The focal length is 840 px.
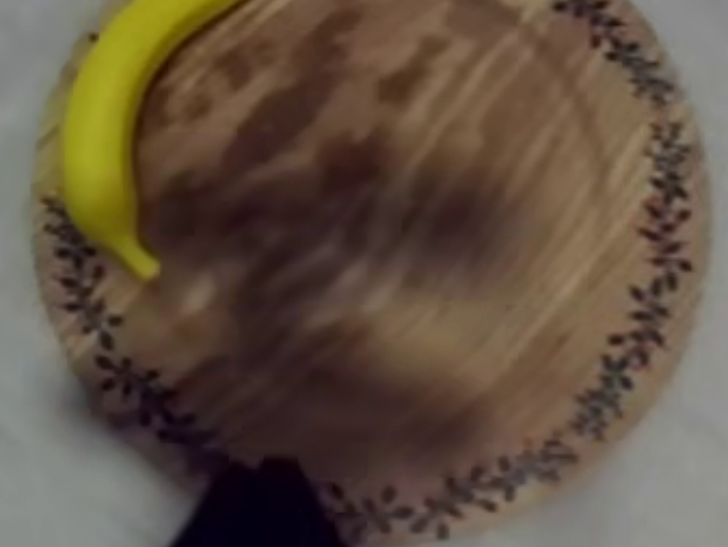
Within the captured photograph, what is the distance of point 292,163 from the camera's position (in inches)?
14.80

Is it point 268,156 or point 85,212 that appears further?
point 268,156

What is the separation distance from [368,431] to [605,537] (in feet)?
0.396

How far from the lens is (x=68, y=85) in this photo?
0.373 m

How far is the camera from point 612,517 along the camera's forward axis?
1.178 ft

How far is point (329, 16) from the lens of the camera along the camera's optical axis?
0.386 metres

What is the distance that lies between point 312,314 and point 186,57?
135 mm

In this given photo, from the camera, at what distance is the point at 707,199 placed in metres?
0.362

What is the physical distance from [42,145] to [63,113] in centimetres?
3.6

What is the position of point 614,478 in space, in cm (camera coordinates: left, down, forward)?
(-11.5, 9.2, 36.1)

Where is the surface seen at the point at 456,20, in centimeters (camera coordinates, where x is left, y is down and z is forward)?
(-4.5, -12.0, 38.5)

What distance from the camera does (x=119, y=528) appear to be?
14.00 inches

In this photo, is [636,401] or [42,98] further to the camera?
[42,98]

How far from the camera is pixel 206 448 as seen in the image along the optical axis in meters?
0.352

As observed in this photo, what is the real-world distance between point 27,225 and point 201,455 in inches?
5.39

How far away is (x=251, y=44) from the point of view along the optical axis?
38.4 cm

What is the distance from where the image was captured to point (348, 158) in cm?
37.6

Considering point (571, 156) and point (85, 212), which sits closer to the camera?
point (85, 212)

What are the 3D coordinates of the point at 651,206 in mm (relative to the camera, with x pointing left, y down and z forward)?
(-131, -31, 365)

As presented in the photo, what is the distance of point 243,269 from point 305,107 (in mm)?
80

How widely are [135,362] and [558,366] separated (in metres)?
0.185
